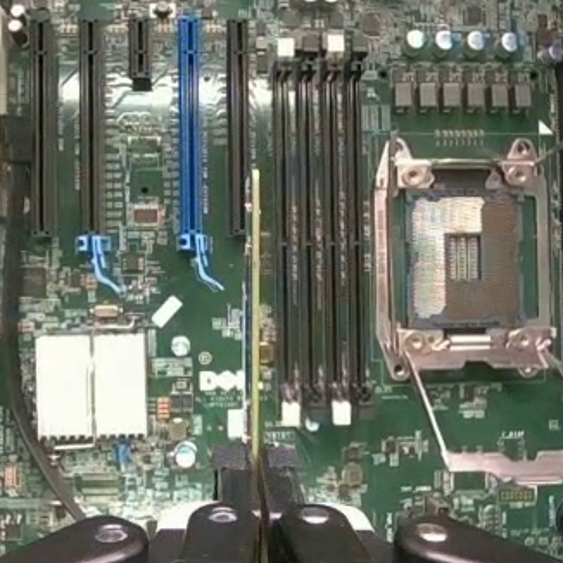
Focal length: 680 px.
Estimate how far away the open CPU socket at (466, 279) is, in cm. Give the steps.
Physical size: about 13.1 cm
Endpoints: (439, 160), (512, 478)
Size in the image = sqrt((512 - 439)^2 + (478 - 160)^2) = 326 px
Depth = focal length * physical size / size in the image = 680 * 13.1 / 326 = 27.3 cm
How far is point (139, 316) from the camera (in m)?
0.285
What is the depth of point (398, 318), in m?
0.288
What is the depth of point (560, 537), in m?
0.292
